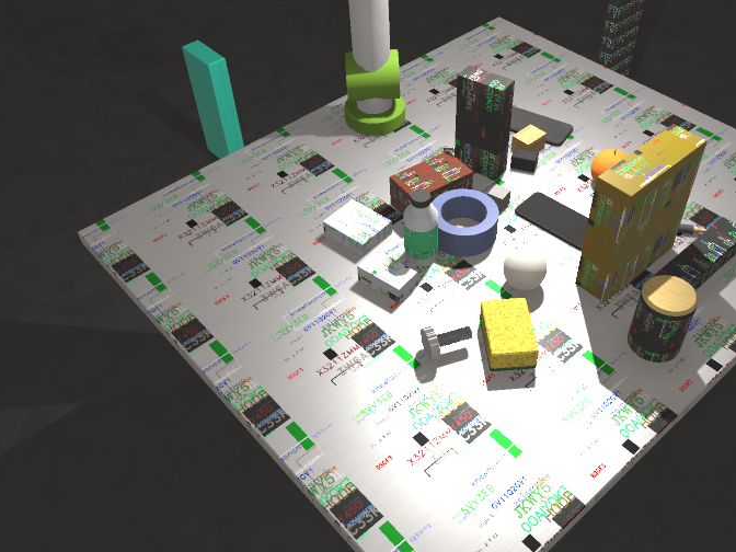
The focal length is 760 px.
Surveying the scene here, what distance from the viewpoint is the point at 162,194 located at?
1.386 meters

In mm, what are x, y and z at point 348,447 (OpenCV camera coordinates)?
(-25, 226, 1007)

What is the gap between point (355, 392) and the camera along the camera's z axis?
41.98 inches

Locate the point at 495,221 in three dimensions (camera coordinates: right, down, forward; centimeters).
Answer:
(20.5, -8.7, 121.9)

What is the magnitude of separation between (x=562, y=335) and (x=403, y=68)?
2.533 feet

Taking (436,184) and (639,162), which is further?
(436,184)

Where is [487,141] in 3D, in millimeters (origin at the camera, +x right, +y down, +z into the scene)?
(208, -232, 1316)

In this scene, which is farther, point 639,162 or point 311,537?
point 311,537

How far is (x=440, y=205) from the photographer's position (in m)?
1.253

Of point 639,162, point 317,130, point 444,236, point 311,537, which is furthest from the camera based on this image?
point 311,537

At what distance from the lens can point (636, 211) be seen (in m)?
1.038

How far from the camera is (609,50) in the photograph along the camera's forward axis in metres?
2.616

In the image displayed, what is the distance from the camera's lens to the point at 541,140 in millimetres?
1400

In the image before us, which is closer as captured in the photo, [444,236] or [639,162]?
[639,162]

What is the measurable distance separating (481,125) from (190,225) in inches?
20.82

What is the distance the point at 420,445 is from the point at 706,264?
52.3 cm

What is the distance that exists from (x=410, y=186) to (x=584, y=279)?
322 mm

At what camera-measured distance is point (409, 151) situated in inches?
56.45

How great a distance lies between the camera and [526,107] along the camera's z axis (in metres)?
1.511

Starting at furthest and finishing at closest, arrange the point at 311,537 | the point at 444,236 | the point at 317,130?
1. the point at 311,537
2. the point at 317,130
3. the point at 444,236

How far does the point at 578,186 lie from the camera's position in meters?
1.340

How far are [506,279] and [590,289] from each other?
13.0 cm

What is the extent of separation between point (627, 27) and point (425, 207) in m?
1.816
